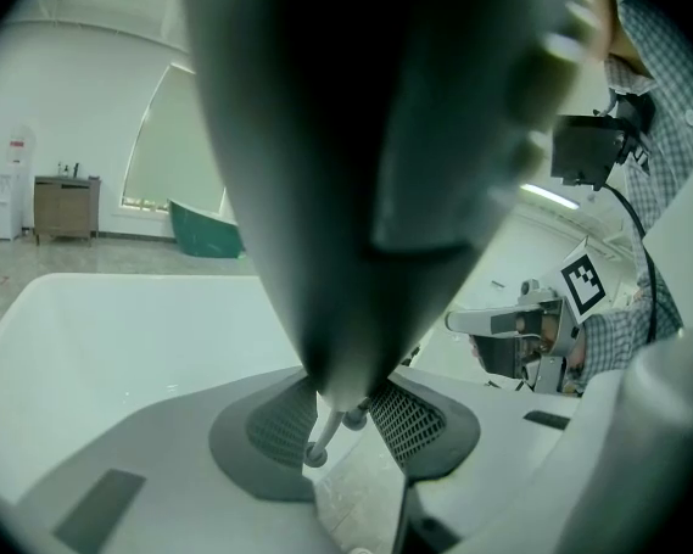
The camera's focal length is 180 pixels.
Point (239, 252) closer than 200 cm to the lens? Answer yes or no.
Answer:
No
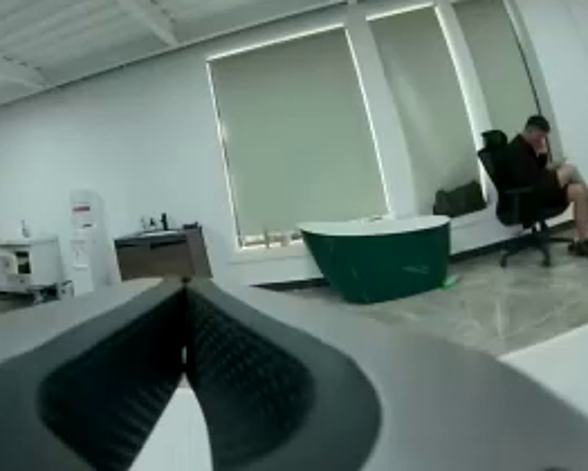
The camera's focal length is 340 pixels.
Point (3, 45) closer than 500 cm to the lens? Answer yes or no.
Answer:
Yes
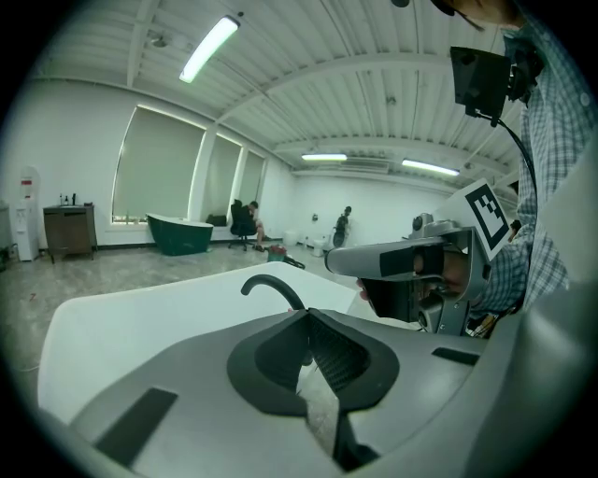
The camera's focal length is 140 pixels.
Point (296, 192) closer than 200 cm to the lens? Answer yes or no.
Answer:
No
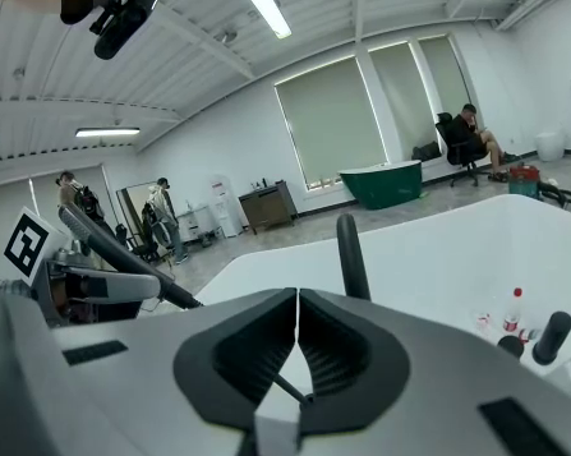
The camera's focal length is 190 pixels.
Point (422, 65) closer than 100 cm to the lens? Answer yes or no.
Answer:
No
